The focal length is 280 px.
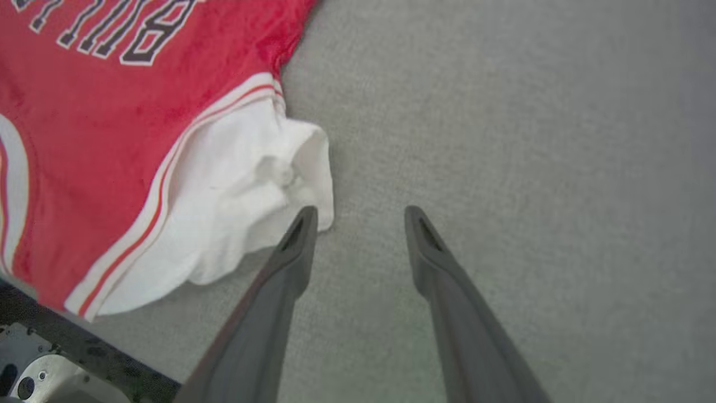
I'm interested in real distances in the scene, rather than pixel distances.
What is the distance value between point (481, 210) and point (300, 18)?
0.16 m

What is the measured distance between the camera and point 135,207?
0.15 meters

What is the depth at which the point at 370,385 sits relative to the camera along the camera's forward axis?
0.457 feet

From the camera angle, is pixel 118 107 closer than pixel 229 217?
No

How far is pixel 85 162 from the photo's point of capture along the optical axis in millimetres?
158

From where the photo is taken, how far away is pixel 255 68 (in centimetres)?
15.9

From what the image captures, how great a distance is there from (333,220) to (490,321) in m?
0.10

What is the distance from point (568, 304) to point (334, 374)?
0.427 feet

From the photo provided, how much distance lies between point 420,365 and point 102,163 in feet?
0.71

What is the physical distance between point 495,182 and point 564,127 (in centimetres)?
6.1

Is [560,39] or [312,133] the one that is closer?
[312,133]

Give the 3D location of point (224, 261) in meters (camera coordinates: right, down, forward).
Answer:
(-0.068, 0.033, 0.139)

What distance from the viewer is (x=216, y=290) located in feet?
0.48

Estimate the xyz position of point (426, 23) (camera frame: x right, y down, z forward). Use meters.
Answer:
(0.045, -0.112, 0.172)

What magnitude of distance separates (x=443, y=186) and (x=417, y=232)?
71 millimetres

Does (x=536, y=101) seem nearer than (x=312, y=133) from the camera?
No

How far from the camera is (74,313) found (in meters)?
0.14

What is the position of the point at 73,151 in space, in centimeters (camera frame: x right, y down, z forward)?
(-17.3, -2.9, 15.9)

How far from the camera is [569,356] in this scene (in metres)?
0.14

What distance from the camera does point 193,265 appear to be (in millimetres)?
135

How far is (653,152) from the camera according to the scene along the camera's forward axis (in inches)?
6.49
